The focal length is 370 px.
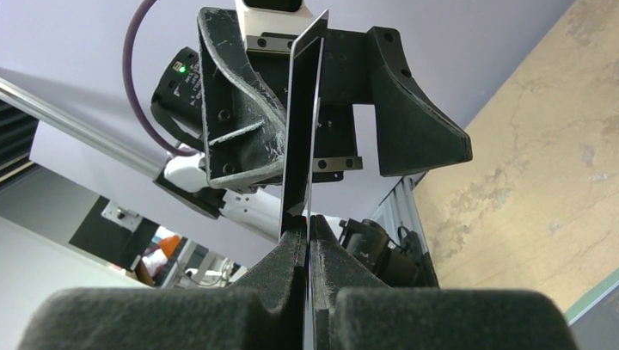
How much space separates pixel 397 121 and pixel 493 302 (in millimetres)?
197

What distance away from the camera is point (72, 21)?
2.439ft

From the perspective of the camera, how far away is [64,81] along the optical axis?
2.685ft

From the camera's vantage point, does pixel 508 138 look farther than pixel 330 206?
No

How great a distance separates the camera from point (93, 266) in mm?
2855

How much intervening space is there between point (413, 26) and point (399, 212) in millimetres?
366

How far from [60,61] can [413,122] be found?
33.65 inches

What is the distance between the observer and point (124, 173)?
3.534ft

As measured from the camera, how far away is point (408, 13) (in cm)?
68.2

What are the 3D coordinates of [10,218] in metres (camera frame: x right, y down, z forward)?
(-2.381, 0.350, 2.950)

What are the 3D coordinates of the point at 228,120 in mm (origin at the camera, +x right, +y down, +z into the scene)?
(-45, -30, 206)

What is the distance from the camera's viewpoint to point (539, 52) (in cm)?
61.4

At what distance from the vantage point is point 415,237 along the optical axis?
65.9cm

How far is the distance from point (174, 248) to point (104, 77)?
2818 mm

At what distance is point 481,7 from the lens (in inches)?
26.17

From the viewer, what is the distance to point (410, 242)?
0.657 meters

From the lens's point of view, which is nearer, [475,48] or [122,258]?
[475,48]

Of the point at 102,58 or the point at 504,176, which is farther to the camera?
the point at 102,58

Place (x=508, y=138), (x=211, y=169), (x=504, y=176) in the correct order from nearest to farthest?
(x=211, y=169) → (x=504, y=176) → (x=508, y=138)

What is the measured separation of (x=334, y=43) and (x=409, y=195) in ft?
1.912

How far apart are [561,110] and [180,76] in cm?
48.9

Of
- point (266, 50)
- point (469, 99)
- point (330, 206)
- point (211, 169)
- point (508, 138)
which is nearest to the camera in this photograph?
point (211, 169)

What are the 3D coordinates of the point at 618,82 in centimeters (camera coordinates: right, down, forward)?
(36.5, -11.0, 43.6)
